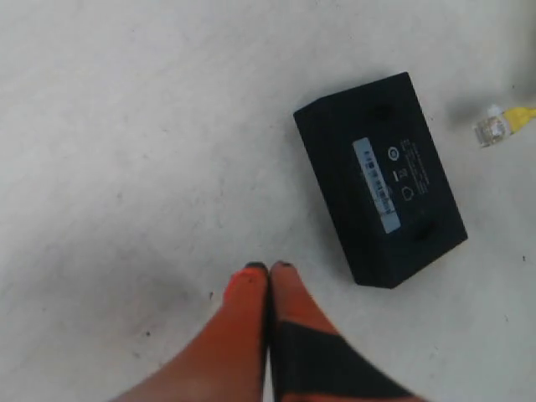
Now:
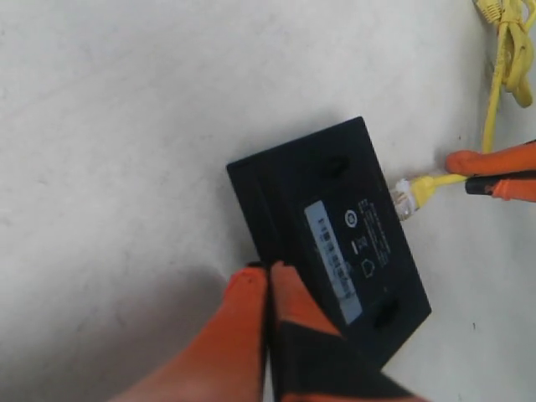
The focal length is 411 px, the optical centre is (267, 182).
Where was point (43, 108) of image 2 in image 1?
[161, 79]
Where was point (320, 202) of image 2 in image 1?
[366, 138]
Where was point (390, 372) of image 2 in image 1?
[436, 288]
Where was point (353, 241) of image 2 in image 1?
[394, 171]
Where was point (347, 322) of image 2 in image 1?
[387, 232]
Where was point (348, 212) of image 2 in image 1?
[391, 148]
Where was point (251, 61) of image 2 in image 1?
[308, 32]
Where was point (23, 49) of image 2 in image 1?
[146, 38]
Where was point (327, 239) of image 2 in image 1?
[371, 167]
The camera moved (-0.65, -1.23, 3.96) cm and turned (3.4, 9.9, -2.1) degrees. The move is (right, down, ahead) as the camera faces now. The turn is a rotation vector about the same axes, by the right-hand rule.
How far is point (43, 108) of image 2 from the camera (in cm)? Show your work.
Match in image 1: (161, 79)
Lens distortion: small
With the camera's turn undone = (161, 79) rotated by (-3.4, -9.9, 2.1) degrees = (87, 94)
Disparity in x = 87 - 43 = 44 px
Pixels from centre = 87 - 267 = -180 px
Depth = (focal length * move right - pixels from centre * move ahead) / disparity = (411 * (-0.65) - (-180) * 3.96) / 44 = (-267.15 - (-712.8)) / 44 = 445.65 / 44 = 10.1 cm
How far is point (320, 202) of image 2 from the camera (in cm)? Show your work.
Match in image 1: (366, 138)
Lens distortion: small
With the camera's turn undone = (366, 138) rotated by (-3.4, -9.9, 2.1) degrees = (294, 166)
Disparity in y = 166 - 202 = -36 px
Pixels from centre = 166 - 182 = -16 px
Depth = (focal length * move down - pixels from centre * move ahead) / disparity = (411 * (-1.23) - (-16) * 3.96) / (-36) = (-505.53 - (-63.36)) / (-36) = -442.17 / (-36) = 12.3 cm
